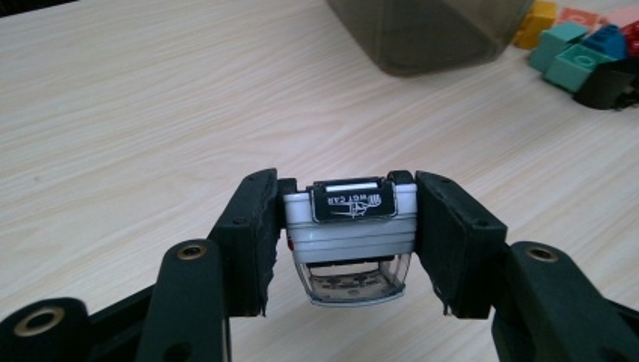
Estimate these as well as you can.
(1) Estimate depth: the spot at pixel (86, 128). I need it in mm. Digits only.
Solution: 254
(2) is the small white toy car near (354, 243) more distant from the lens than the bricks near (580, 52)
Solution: No
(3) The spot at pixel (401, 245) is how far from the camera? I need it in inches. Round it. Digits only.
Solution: 4
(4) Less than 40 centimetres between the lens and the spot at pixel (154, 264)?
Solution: Yes
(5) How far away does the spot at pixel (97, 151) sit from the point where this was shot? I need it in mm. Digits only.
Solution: 240
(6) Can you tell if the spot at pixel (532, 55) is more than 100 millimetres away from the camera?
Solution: Yes
